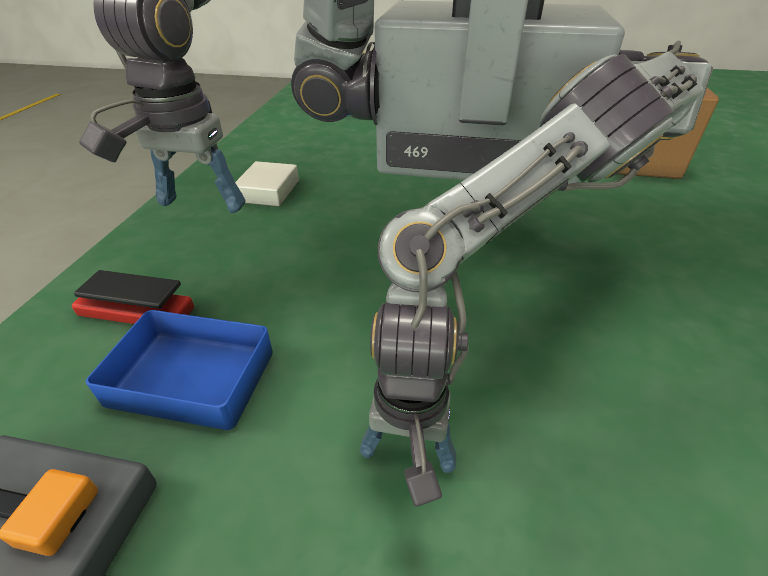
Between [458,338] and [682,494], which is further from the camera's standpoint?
[682,494]

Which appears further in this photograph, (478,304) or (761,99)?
(761,99)

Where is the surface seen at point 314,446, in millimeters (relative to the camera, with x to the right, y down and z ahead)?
(-80, 182, 512)

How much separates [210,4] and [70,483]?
5.03m

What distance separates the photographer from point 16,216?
2.53m

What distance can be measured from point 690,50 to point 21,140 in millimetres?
5423

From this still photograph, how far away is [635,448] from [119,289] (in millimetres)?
712

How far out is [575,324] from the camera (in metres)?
0.66

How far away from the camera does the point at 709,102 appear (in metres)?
0.90

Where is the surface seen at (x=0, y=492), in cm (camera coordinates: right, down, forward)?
(-36.2, 19.3, 42.0)

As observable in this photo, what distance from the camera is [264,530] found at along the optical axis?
443 millimetres

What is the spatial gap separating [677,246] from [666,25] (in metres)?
4.00

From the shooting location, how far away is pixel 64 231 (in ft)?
7.90

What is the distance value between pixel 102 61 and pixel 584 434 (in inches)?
238.39

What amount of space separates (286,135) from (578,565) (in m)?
1.14

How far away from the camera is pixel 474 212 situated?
1.132 ft

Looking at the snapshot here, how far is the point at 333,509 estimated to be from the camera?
1.502 feet

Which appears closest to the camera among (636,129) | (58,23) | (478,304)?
(636,129)

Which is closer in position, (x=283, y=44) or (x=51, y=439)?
(x=51, y=439)

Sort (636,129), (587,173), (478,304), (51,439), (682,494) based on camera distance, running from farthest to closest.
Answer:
(478,304)
(51,439)
(682,494)
(587,173)
(636,129)

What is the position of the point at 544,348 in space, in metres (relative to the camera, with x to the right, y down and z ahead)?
(0.225, 0.085, 0.623)

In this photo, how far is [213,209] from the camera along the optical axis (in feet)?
3.01

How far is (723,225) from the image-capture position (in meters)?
0.86
